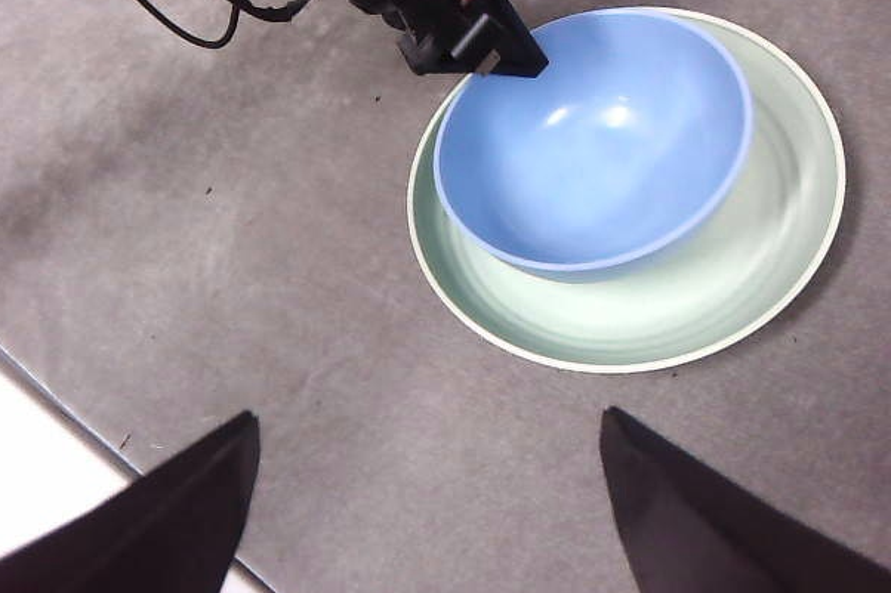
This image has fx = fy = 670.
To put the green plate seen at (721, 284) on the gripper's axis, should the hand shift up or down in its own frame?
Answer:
Down.
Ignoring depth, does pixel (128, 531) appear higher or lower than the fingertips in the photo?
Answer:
Lower.
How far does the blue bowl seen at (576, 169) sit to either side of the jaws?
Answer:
78 mm to the right.
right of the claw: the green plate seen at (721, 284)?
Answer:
Yes.
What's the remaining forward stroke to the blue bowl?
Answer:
245 mm.
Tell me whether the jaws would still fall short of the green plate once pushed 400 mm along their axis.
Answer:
No.
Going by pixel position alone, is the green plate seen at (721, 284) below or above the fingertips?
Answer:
Above.
